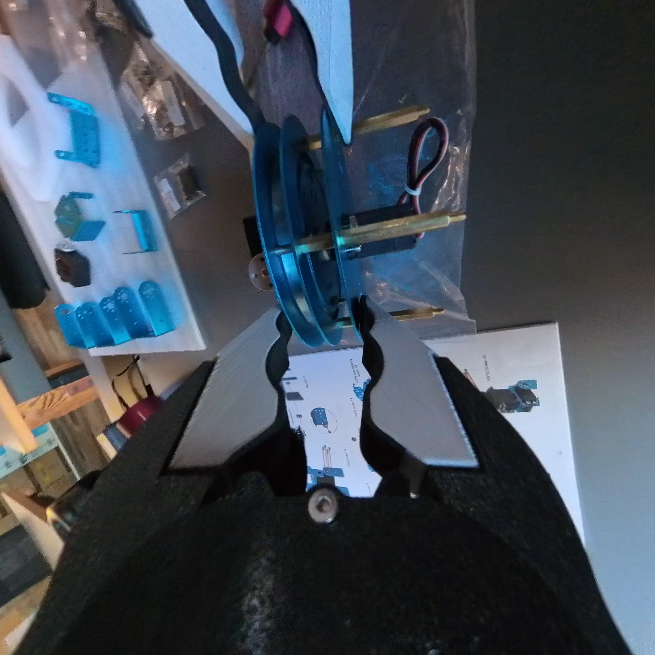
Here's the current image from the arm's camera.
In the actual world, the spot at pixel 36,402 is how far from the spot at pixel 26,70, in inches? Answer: My estimate is 94.3 inches.
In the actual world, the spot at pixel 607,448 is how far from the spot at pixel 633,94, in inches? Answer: My estimate is 8.5 inches.
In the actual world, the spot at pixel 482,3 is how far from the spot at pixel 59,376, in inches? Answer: My estimate is 65.5 inches.
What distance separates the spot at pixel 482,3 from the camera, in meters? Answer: I'd estimate 0.149 meters.
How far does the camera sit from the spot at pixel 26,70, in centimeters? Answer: The camera is 29.2 centimeters from the spot at pixel 26,70.
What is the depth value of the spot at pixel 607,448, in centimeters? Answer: 19.7 centimeters or so.
